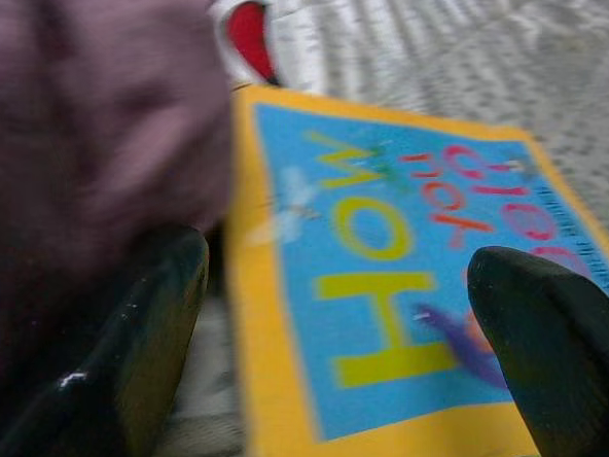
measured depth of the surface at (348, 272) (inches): 5
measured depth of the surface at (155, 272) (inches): 3
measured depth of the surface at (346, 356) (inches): 4
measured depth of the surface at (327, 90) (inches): 9
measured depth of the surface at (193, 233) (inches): 4
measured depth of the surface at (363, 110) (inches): 7
